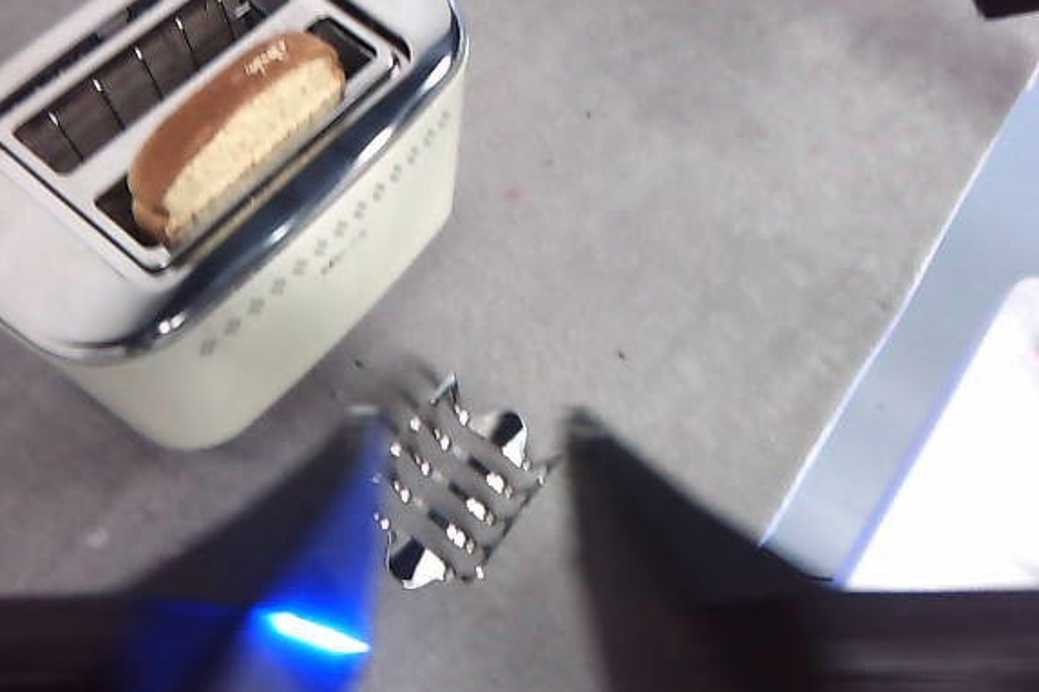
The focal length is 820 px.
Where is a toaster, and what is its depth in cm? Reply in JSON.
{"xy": [192, 332], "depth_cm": 34.4}
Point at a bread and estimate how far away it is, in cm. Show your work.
Pixel: (252, 115)
Edges: (136, 218), (330, 47)
Apparent size = √((330 − 136)² + (218 − 47)²) = 259 px
True size ≈ 10.7 cm
Distance = focal length × true size ÷ apparent size = 820 × 10.7 ÷ 259 = 33.9 cm
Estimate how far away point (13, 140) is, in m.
0.360
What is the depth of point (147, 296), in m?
0.334
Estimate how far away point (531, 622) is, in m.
0.461
